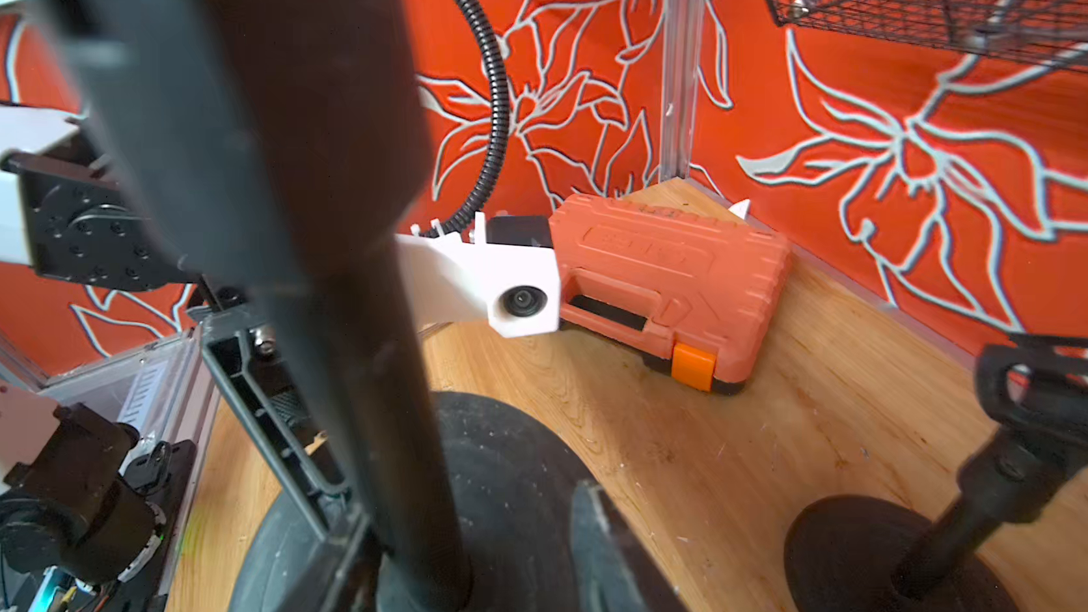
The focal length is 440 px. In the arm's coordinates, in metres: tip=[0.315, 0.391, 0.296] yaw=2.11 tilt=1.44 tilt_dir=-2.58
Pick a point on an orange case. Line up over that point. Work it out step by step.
Orange case: pixel (667, 277)
Where the gripper would land: (501, 566)
Error right in the image ≈ 0.158 m
Error up in the image ≈ 0.319 m
Image right, in the arm's axes = (cos(yaw), sin(yaw)) = (cos(2.11), sin(2.11)) = (-0.513, 0.858)
Image up, in the arm's axes = (-sin(yaw), cos(yaw)) = (-0.858, -0.513)
Move = error right × image right + error up × image up = 0.158 × (-0.513, 0.858) + 0.319 × (-0.858, -0.513) = (-0.355, -0.028) m
Target = tip + move = (0.315, 0.391) + (-0.355, -0.028) = (-0.040, 0.363) m
Distance to move = √((-0.355)² + (-0.028)²) = 0.356 m
Already lined up (within 0.02 m)? 0.356 ≥ 0.02, so no
